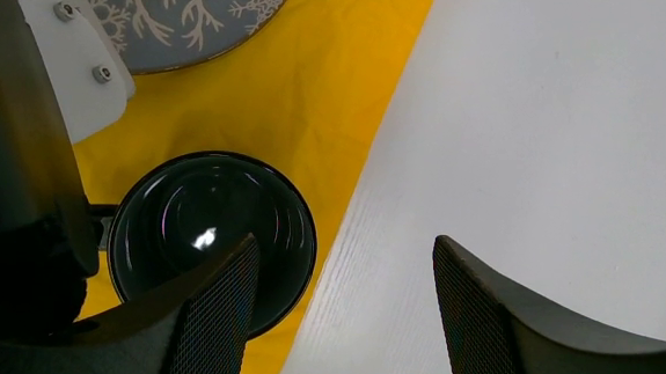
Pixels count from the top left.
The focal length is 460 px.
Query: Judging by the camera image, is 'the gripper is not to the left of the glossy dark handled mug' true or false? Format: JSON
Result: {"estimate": "true"}
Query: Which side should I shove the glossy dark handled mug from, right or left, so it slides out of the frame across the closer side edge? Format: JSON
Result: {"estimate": "right"}
